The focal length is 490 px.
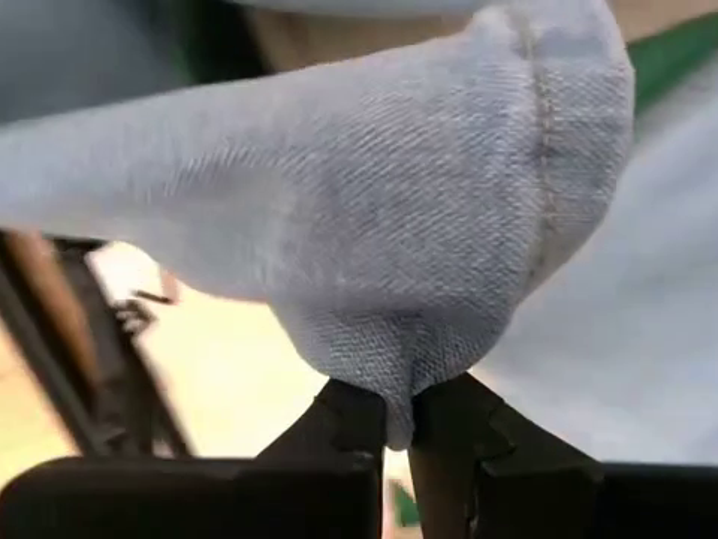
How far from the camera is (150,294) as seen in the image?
0.872 ft

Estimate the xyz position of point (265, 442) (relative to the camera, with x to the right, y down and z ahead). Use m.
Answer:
(-0.057, 0.105, 0.289)

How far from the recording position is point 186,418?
0.284 m

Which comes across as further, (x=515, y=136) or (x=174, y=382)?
(x=174, y=382)

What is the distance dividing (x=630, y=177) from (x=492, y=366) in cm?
11.6

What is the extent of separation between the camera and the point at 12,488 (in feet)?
0.113

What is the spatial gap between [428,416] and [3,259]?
29.9 cm

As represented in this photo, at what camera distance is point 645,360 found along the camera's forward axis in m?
0.266

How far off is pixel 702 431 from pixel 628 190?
14.4 centimetres

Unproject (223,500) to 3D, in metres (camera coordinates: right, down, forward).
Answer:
(-0.010, 0.017, 0.035)

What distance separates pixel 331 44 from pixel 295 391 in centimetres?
19.4

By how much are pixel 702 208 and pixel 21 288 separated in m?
0.378

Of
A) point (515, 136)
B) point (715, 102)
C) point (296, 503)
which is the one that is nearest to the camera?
point (296, 503)

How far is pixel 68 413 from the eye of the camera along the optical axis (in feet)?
0.942

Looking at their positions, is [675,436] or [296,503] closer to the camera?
[296,503]

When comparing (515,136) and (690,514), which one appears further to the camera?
(515,136)

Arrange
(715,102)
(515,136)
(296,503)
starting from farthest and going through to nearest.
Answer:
(715,102) → (515,136) → (296,503)

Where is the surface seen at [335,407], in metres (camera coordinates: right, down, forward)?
(-0.003, 0.020, 0.070)

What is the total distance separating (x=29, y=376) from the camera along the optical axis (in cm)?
28.9

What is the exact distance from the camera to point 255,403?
0.284m

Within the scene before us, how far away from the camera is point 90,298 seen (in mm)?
266

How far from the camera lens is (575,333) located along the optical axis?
0.850 ft
